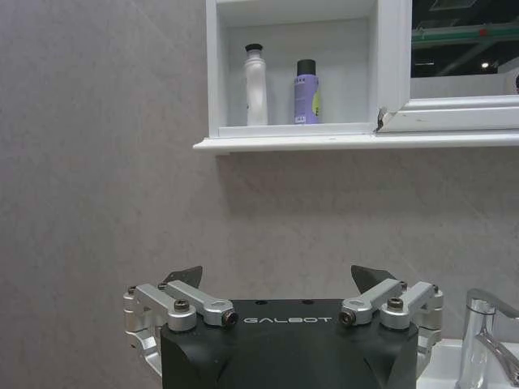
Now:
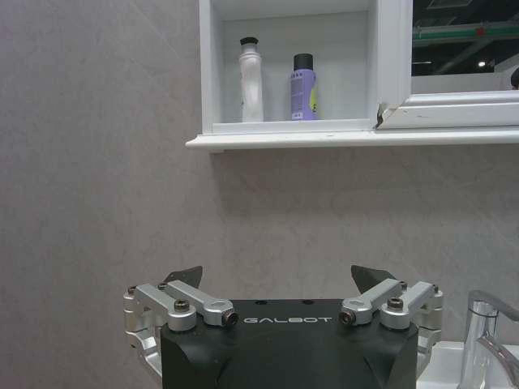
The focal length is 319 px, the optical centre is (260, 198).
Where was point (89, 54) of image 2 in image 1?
[99, 60]
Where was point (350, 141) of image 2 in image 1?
[352, 144]
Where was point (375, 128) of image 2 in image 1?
[376, 131]
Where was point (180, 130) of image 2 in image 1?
[187, 133]
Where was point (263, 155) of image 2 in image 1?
[268, 157]
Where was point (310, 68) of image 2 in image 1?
[313, 73]
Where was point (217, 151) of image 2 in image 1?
[223, 154]
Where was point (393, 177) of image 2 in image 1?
[394, 179]
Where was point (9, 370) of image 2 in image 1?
[19, 367]
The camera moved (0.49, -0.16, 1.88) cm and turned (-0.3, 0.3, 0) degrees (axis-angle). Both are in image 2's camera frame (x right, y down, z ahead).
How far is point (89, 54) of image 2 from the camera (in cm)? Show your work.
In image 1: (99, 60)
Lens distortion: small
With the camera's turn undone = (99, 60) rotated by (0.3, -0.3, 0) degrees = (97, 58)
Disparity in x = 97 − 89 = 8 px, too small to triangulate
Depth by eye ≈ 65.6 cm
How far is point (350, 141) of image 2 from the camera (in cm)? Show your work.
In image 1: (352, 144)
Lens distortion: small
With the camera's turn undone = (352, 144) rotated by (0.3, -0.3, 0) degrees = (350, 142)
Disparity in y = 142 − 141 = 1 px, too small to triangulate
Depth by eye ≈ 48.1 cm
